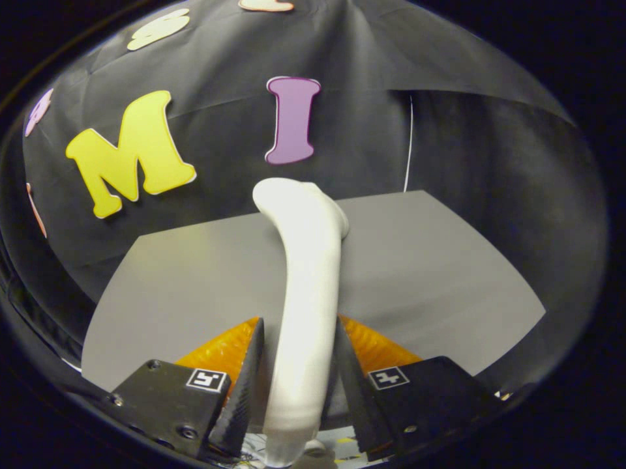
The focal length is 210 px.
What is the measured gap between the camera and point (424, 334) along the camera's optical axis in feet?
0.429

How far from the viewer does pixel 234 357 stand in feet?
0.272

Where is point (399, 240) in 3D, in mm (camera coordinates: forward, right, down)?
(234, 103, 8)

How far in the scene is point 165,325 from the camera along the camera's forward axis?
0.476 feet

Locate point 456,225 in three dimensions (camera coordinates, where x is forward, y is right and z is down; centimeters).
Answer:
(25.6, 21.2, -1.7)

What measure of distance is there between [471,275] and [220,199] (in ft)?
2.003

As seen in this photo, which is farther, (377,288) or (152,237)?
(152,237)

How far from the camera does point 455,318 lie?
137 mm

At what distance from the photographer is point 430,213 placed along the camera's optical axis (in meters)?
0.286

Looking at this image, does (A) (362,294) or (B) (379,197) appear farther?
(B) (379,197)

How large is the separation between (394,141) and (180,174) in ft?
2.110

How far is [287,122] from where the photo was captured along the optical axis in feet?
1.639

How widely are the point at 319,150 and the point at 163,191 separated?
0.471 metres

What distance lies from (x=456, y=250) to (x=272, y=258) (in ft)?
0.722

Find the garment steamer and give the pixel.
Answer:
(308, 273)

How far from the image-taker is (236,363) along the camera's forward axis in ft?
0.256

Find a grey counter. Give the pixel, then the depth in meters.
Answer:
[436, 273], 0.185 meters

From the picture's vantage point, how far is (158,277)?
0.661 ft

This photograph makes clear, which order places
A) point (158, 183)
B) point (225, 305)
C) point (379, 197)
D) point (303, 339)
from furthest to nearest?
1. point (158, 183)
2. point (379, 197)
3. point (225, 305)
4. point (303, 339)
